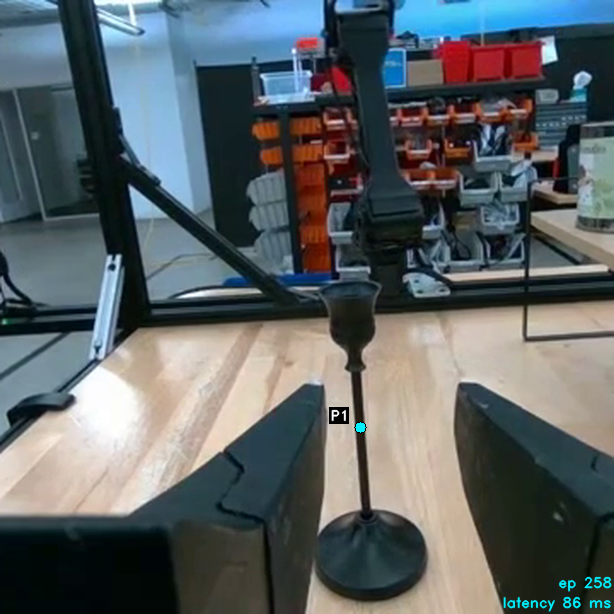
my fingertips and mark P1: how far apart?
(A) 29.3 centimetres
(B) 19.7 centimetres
B
